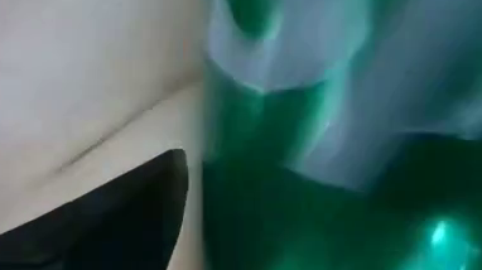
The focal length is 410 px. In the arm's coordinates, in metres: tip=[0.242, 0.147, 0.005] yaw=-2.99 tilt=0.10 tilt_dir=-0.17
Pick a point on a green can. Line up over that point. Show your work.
Green can: at (380, 130)
Spot straight below the gripper: (343, 164)
Offset right in the picture ≈ 0.010 m
Offset up in the picture ≈ 0.010 m
Picture right, in the arm's axes = (cos(yaw), sin(yaw)) = (cos(-2.99), sin(-2.99)) = (-0.989, -0.151)
Picture up, in the arm's axes = (-sin(yaw), cos(yaw)) = (0.151, -0.989)
Move = offset right · picture right + offset up · picture up = 0.010 · (-0.989, -0.151) + 0.010 · (0.151, -0.989) = (-0.008, -0.011) m
New position = tip + move = (0.242, 0.147) + (-0.008, -0.011) = (0.234, 0.136) m
Length of the move = √((-0.008)² + (-0.011)²) = 0.014 m
Lined up before the move (within 0.02 m)? 0.014 < 0.02, so yes
